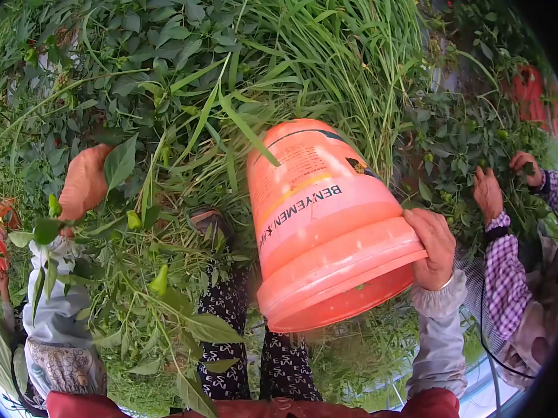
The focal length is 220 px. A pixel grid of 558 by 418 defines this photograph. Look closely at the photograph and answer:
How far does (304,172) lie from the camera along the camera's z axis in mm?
326

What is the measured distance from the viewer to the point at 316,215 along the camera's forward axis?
0.896ft

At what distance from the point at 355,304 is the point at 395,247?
0.985ft

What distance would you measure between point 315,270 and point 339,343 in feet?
2.95

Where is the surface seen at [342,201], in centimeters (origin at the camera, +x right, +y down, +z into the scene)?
(8.3, -1.0, 27.2)

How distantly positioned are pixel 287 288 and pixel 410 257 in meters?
0.15

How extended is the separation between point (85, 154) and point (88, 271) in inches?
6.02

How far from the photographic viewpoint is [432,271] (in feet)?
0.71

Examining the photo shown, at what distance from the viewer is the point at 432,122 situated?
394 millimetres

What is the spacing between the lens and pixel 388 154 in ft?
1.46

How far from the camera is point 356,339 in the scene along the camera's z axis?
33.19 inches

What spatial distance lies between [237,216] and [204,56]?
48.0cm

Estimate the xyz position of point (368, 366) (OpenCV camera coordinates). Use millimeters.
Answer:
(475, 782, 791)

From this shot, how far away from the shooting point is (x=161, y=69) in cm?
21.5

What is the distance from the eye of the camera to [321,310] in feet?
1.46

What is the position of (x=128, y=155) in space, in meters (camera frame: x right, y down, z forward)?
(-0.200, -0.072, 0.230)

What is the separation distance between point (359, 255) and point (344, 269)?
21mm

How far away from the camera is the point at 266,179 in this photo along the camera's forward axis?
1.240 feet
